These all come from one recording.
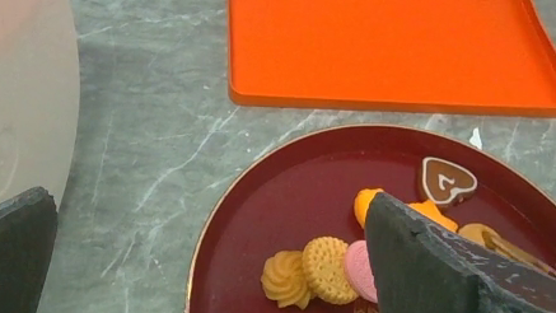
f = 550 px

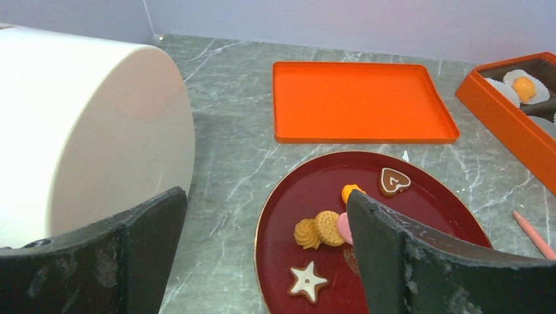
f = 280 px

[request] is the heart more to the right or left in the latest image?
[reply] right
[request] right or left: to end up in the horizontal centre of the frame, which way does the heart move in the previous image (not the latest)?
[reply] left
